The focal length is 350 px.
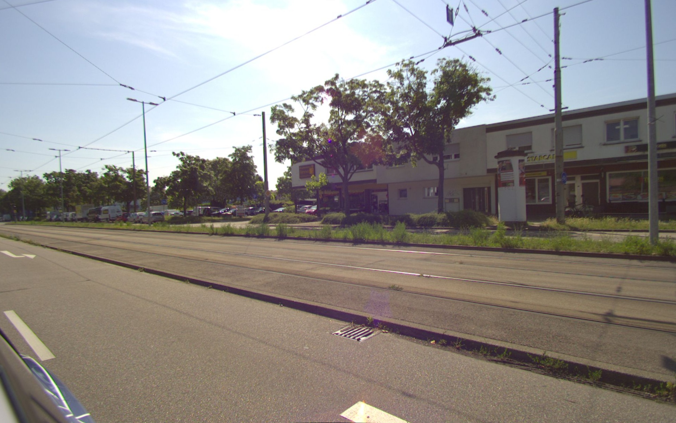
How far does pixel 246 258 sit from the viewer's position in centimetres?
1068

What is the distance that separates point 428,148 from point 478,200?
10351 millimetres

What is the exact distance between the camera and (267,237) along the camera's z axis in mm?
16742

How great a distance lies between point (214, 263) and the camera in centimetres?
1001

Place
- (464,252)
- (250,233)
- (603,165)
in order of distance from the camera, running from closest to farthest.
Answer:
(464,252), (250,233), (603,165)

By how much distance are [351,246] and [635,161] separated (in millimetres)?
21540

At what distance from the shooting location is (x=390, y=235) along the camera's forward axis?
509 inches

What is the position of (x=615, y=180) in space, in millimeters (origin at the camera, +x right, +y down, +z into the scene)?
(21818, -2213, 27068)

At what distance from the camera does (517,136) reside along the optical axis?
25446 millimetres

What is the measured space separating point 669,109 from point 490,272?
21686 mm

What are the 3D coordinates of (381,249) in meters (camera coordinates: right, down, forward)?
(1.58, 1.25, 11.41)

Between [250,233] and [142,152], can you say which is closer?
[250,233]

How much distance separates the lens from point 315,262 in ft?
31.6

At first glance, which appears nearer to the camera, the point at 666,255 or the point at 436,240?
the point at 666,255

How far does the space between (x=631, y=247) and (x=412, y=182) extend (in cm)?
2501

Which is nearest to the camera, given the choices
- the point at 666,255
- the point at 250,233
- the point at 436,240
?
the point at 666,255

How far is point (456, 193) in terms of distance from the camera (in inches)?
1192

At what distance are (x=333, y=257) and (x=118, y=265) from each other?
667 cm

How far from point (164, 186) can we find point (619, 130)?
160 ft

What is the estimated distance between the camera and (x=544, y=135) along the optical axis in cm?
2419

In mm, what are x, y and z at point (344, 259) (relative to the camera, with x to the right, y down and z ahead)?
(334, 1324, 9622)

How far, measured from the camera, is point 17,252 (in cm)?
1574

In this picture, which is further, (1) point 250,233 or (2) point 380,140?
(2) point 380,140
